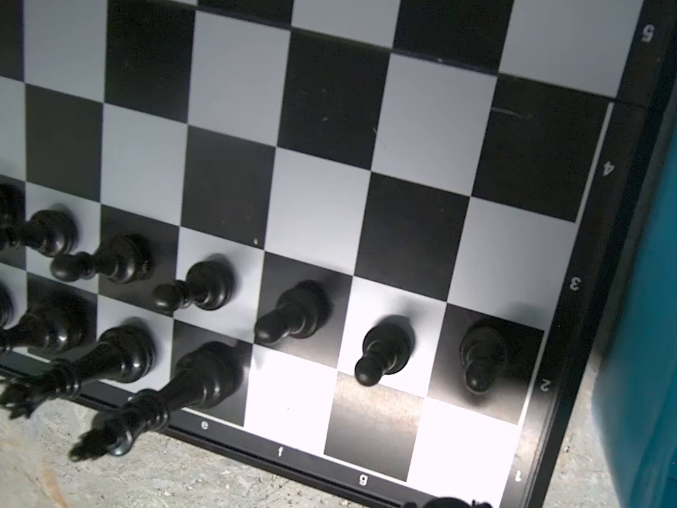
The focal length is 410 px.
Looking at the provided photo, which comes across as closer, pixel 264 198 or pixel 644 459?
pixel 644 459

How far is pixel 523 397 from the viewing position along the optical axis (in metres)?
0.120

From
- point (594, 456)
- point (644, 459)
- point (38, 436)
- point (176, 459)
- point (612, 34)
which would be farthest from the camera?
point (38, 436)

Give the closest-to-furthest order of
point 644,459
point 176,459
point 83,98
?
point 644,459
point 83,98
point 176,459

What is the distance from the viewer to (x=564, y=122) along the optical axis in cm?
10.7

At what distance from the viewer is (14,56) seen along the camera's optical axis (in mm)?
178

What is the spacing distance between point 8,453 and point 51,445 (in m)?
0.026

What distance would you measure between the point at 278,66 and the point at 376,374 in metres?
0.092

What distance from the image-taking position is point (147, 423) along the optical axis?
136 mm

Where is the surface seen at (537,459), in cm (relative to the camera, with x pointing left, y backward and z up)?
(-6.4, -12.0, -6.3)

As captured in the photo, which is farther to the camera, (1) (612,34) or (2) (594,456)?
(2) (594,456)

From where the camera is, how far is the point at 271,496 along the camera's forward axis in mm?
184

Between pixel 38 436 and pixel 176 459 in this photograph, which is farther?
pixel 38 436

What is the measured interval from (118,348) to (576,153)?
0.162 metres

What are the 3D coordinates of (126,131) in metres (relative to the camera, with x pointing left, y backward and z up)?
(0.068, -0.164, 0.037)

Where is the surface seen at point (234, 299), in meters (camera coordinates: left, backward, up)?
(0.034, -0.157, -0.015)

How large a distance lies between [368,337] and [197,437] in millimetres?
82

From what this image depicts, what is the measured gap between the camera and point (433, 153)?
0.123 m

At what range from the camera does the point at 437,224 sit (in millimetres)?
125

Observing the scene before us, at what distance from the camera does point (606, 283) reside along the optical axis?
10.7 cm

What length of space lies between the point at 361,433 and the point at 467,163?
0.304 ft

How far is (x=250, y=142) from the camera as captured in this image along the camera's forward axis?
5.76 inches

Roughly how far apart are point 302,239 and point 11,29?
0.392 feet
